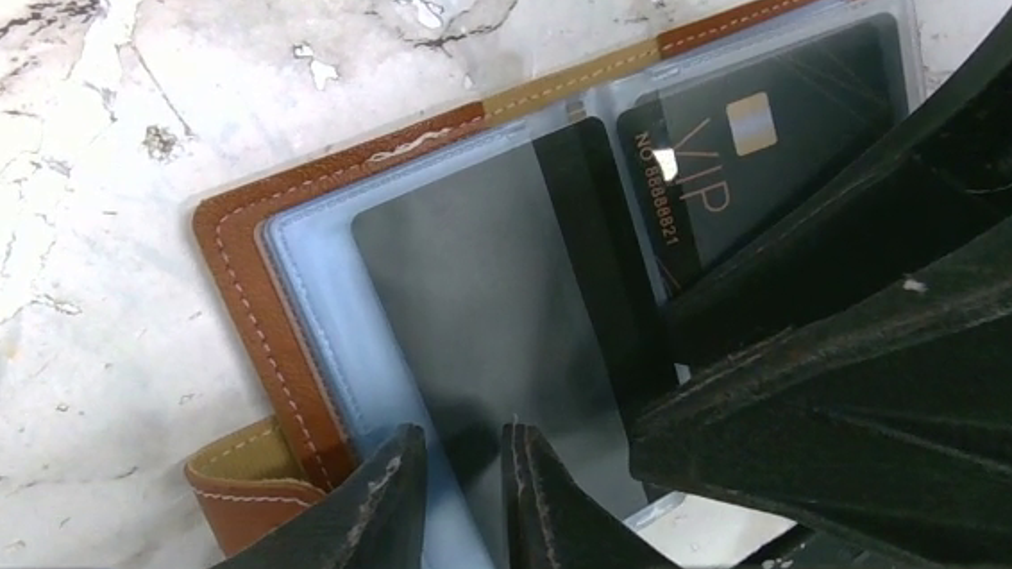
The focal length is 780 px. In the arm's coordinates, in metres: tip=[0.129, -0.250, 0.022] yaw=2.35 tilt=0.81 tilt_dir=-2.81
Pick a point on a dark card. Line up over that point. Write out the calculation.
Dark card: at (741, 138)
Spot straight below the gripper: (459, 436)
Error right in the image ≈ 0.060 m
Error up in the image ≈ 0.059 m
Image right, in the arm's axes = (cos(yaw), sin(yaw)) = (cos(2.35), sin(2.35)) = (-0.703, 0.711)
Image up, in the arm's axes = (-sin(yaw), cos(yaw)) = (-0.711, -0.703)
Move = error right × image right + error up × image up = 0.060 × (-0.703, 0.711) + 0.059 × (-0.711, -0.703) = (-0.084, 0.001) m
Target = tip + move = (0.129, -0.250) + (-0.084, 0.001) = (0.045, -0.249) m
Distance to move = √((-0.084)² + 0.001²) = 0.084 m
Already lined up (within 0.02 m)? 0.084 ≥ 0.02, so no
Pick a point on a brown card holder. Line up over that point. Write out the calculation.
Brown card holder: at (267, 469)
Spot straight below the gripper: (459, 436)
Error right in the image ≈ -0.036 m
Error up in the image ≈ -0.004 m
Image right, in the arm's axes = (cos(yaw), sin(yaw)) = (cos(2.35), sin(2.35)) = (-0.703, 0.711)
Image up, in the arm's axes = (-sin(yaw), cos(yaw)) = (-0.711, -0.703)
Move = error right × image right + error up × image up = -0.036 × (-0.703, 0.711) + (-0.004) × (-0.711, -0.703) = (0.028, -0.023) m
Target = tip + move = (0.129, -0.250) + (0.028, -0.023) = (0.157, -0.273) m
Distance to move = √(0.028² + (-0.023)²) = 0.036 m
Already lined up (within 0.02 m)? 0.036 ≥ 0.02, so no
